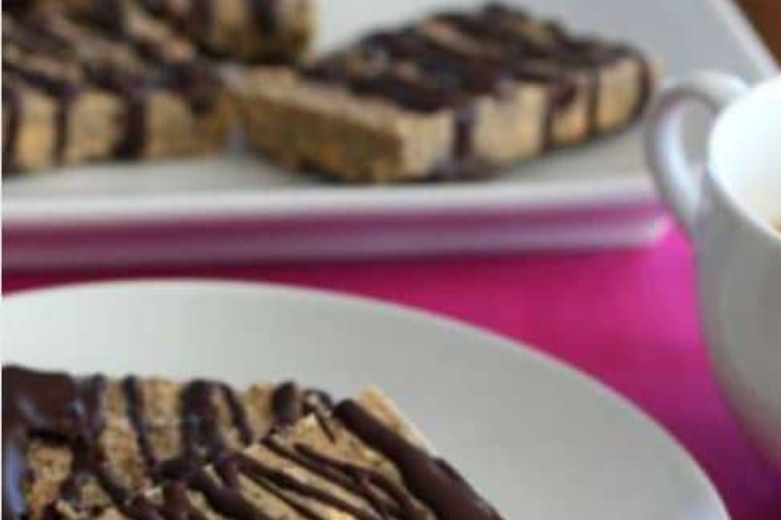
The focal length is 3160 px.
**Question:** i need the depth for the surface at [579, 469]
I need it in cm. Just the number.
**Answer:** 57.0

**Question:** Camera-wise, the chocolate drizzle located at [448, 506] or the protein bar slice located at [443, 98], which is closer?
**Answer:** chocolate drizzle

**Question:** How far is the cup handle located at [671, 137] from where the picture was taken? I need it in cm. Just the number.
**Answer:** 61.7

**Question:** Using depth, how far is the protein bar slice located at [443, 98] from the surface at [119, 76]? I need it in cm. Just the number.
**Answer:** 7.2

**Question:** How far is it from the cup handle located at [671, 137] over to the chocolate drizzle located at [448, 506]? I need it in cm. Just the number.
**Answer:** 12.1

